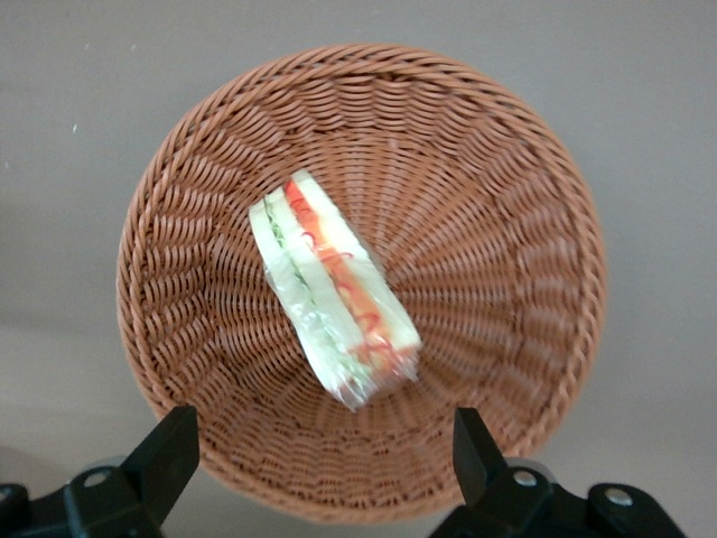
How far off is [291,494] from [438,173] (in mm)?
230

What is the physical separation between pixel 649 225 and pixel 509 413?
6.53 inches

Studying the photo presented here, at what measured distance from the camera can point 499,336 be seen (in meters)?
0.301

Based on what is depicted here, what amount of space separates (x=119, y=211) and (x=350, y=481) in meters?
0.248

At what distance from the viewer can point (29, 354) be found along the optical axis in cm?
32.4

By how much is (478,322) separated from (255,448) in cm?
17.4

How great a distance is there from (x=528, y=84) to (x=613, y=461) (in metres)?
0.287

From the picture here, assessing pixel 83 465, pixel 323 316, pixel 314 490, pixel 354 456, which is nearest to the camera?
pixel 323 316

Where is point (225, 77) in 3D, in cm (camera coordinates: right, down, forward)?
(-9.2, -13.4, 29.4)

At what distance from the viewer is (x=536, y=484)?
0.333 feet

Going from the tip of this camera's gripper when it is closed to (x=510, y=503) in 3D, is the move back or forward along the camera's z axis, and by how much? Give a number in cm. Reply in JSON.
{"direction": "back", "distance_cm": 6.8}

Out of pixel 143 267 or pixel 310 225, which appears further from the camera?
pixel 143 267

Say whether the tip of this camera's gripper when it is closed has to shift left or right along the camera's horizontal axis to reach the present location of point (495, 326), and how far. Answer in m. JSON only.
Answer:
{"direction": "right", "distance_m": 0.105}

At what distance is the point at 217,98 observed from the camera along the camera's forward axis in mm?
240

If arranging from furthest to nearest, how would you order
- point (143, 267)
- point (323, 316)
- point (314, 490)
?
point (314, 490) → point (143, 267) → point (323, 316)

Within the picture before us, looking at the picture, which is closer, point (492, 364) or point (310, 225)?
point (310, 225)

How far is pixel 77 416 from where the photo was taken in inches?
13.03

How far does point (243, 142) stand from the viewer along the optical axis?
0.881ft

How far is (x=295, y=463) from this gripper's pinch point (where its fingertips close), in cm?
15.4

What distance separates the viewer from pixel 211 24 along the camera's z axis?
28.9 centimetres

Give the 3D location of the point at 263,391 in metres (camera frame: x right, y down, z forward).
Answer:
(-0.069, 0.083, 0.308)

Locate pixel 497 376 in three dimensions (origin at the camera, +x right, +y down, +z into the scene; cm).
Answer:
(9.4, 7.0, 29.9)

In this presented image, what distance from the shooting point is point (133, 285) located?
25.3 centimetres

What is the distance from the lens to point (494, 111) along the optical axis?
0.242 m

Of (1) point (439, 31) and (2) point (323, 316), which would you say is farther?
(1) point (439, 31)

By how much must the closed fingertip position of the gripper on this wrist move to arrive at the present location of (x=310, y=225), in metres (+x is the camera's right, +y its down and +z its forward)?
(-0.012, -0.076, 0.043)

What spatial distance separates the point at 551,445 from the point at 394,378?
20.8cm
